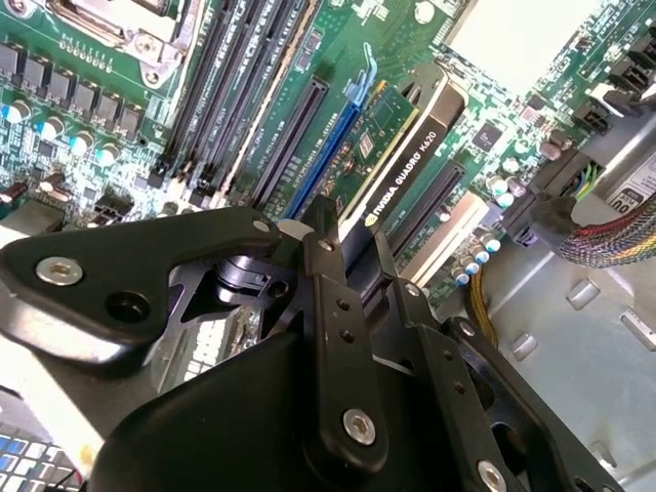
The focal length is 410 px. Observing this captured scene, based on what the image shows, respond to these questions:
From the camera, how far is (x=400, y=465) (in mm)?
67

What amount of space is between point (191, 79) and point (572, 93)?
0.592 feet

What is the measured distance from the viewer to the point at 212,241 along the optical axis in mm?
93

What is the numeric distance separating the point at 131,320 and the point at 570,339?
186 millimetres

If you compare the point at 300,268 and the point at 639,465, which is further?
the point at 639,465

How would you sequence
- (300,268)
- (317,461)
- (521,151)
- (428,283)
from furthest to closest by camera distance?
(428,283), (521,151), (300,268), (317,461)

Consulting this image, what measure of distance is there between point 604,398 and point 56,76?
0.27 metres

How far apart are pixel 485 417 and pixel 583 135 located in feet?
0.60

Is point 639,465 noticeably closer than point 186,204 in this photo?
Yes

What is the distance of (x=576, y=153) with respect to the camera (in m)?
0.20

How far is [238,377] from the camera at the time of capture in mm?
70

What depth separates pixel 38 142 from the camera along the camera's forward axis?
197mm

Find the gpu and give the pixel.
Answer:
(395, 154)

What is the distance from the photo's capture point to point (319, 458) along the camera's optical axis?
6.0cm

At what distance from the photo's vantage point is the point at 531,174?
8.44 inches

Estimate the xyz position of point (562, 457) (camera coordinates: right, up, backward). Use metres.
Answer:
(0.047, -0.043, -0.081)

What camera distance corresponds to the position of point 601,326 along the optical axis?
0.17 m

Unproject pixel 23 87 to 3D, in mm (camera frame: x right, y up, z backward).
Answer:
(-138, 72, -183)
